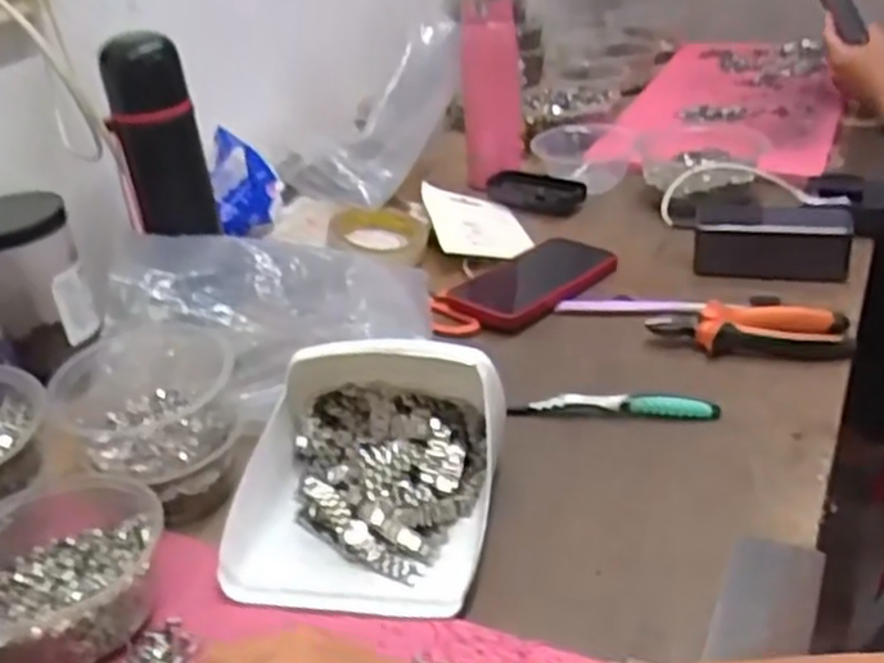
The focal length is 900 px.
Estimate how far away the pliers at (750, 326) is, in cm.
70.9
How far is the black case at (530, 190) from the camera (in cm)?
100.3
